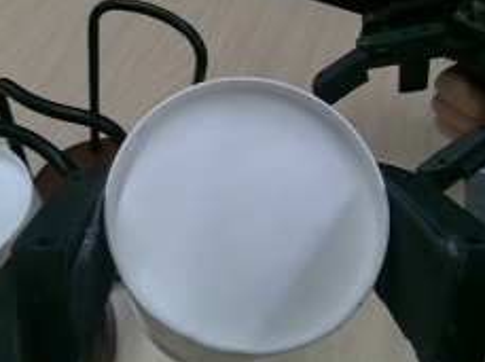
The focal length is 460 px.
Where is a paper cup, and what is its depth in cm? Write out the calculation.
Position in the image: (246, 202)
Edge pixels: (194, 88), (300, 346)
Apparent size = √((300 - 194)² + (346 - 88)²) = 279 px
Real size ≈ 4.9 cm
Depth = focal length · real size / apparent size = 460 · 4.9 / 279 = 8.1 cm
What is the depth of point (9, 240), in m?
0.139
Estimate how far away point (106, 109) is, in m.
0.368
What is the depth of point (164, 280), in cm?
8.0
